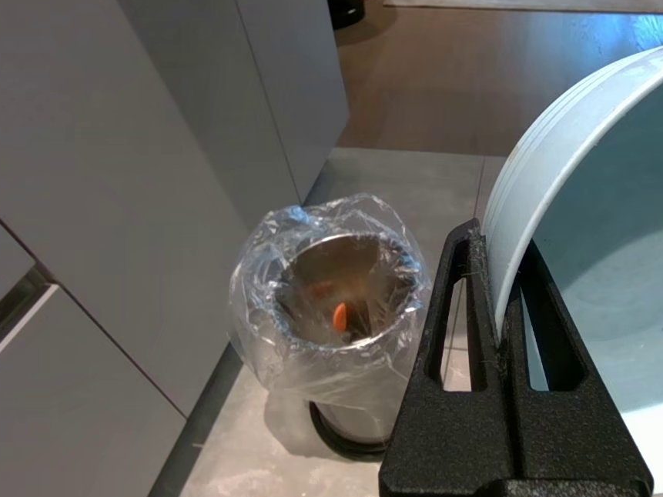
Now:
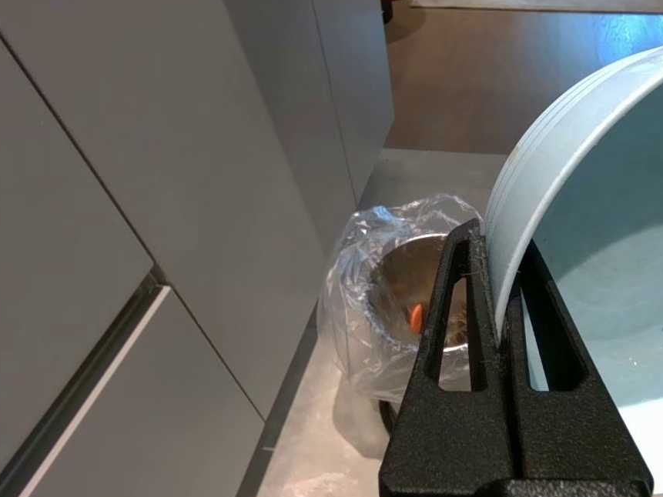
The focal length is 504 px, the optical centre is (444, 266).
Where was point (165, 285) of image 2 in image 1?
[53, 283]
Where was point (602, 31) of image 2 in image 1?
[571, 30]
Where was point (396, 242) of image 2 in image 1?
[311, 241]
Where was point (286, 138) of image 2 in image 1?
[205, 139]
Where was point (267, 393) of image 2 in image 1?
[188, 390]
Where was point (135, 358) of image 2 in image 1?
[12, 356]
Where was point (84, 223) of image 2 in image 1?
out of view
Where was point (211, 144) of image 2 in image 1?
[107, 145]
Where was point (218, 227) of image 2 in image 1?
[118, 226]
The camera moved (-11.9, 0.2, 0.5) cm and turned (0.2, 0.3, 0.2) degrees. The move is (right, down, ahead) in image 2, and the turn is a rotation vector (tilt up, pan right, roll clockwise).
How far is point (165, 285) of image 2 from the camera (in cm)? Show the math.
In image 1: (53, 283)
Lens distortion: small
Without the rotation = (53, 283) rotated by (-0.2, -0.3, -0.2) degrees = (49, 286)
Parallax in x = 49 - 165 = -116 px
Pixels from centre = 49 - 444 = -395 px
Depth = (focal length · move right - pixels from centre · move ahead) / parallax = (504 · (-11.9) - (-395) · 0.5) / (-116) = (-5997.6 - (-197.5)) / (-116) = -5800.1 / (-116) = 50.0 cm
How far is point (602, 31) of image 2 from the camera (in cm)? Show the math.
In image 1: (571, 30)
Lens distortion: small
Without the rotation = (571, 30) rotated by (-0.2, -0.3, -0.2) degrees = (567, 32)
Parallax in x = 567 - 602 = -35 px
Pixels from centre = 567 - 444 = 123 px
Depth = (focal length · move right - pixels from centre · move ahead) / parallax = (504 · (-11.9) - 123 · 0.5) / (-35) = (-5997.6 - 61.5) / (-35) = -6059.1 / (-35) = 173.1 cm
